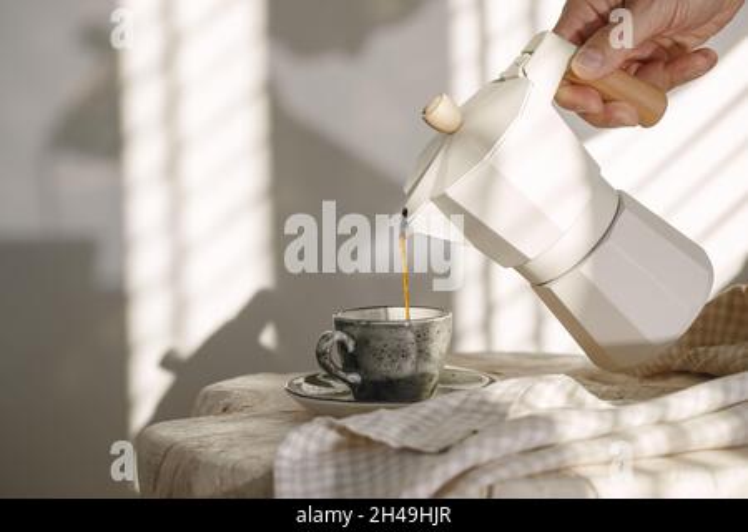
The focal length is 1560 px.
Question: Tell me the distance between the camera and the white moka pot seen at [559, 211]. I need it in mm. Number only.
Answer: 980

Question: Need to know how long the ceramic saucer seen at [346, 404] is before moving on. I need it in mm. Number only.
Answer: 125

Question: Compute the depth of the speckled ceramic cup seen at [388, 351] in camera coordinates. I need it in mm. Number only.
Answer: 935

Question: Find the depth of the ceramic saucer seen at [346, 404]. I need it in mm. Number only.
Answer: 922

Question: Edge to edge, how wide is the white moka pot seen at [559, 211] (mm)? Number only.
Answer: 148

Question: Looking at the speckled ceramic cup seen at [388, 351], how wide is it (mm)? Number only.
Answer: 78

